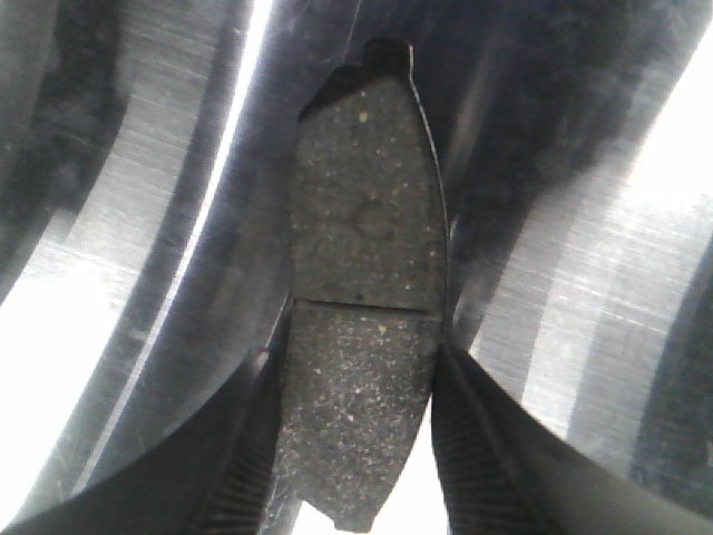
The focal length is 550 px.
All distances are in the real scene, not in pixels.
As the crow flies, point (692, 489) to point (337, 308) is 9.8 cm.
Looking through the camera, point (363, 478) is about 12.5 cm away.
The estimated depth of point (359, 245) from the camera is 11.3 cm.
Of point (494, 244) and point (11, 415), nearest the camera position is point (494, 244).
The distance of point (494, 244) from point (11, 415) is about 13.6 cm.
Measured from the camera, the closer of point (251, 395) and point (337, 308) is point (251, 395).
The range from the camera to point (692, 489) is 13.3 cm.
